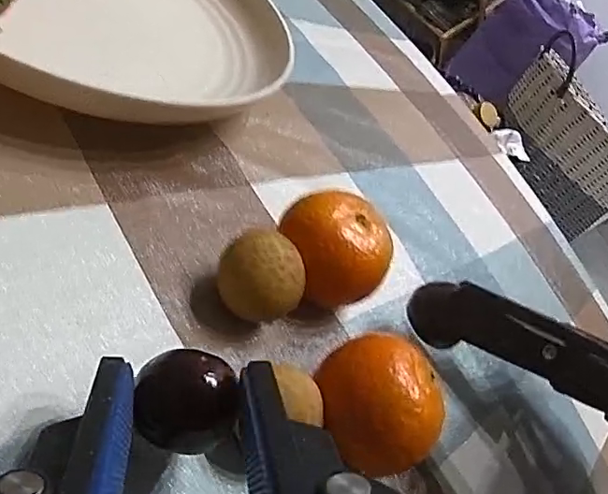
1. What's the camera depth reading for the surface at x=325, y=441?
about 97 mm
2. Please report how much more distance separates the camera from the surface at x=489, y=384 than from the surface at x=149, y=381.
about 119 mm
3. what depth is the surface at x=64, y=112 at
about 191 mm
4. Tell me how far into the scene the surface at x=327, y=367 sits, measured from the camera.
about 162 mm
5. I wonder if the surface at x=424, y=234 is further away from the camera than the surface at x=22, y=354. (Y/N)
Y
